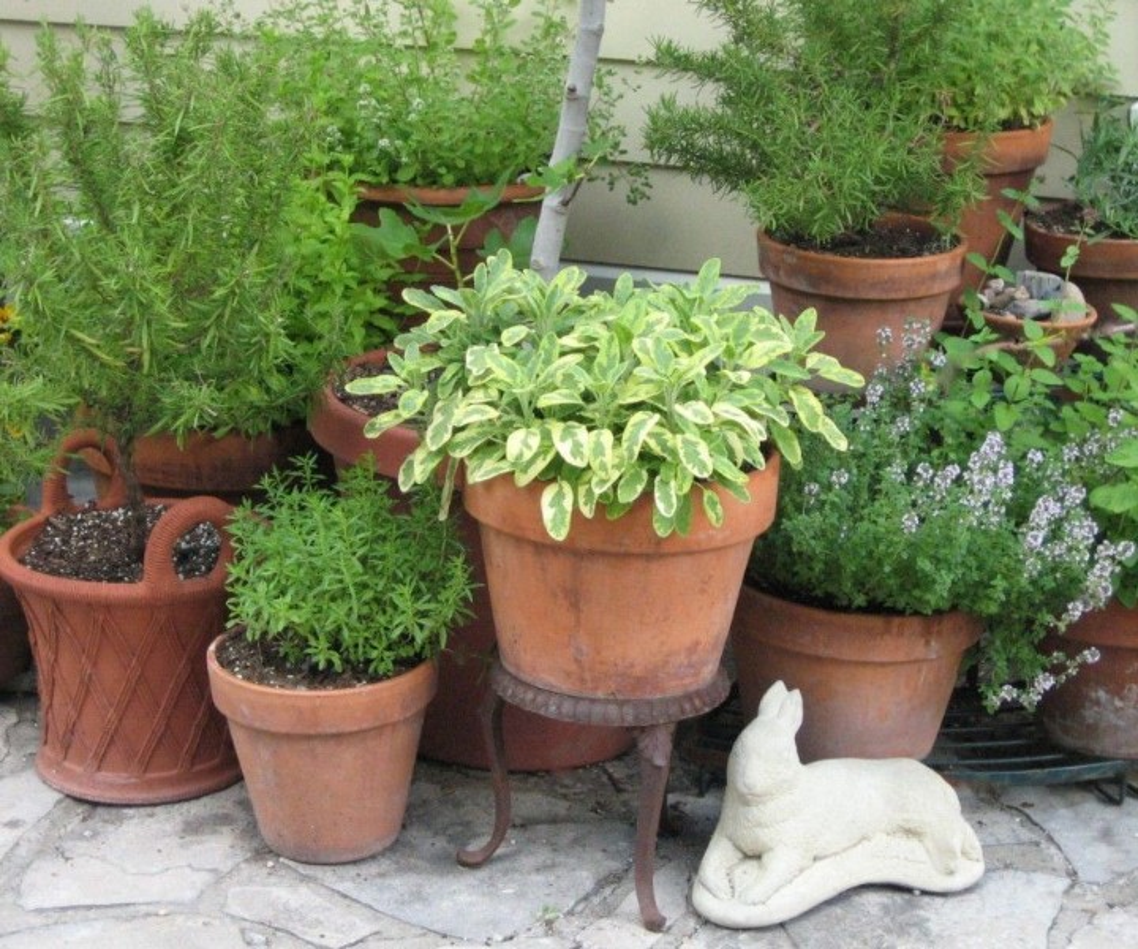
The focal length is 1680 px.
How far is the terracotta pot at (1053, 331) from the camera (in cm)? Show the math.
Opposite edges: (985, 323), (1098, 316)
Real size ≈ 25.9 cm
Apparent size = √((1098 − 985)² + (323 − 316)²) = 113 px
Depth = focal length × real size ÷ apparent size = 1680 × 25.9 ÷ 113 = 385.1 cm
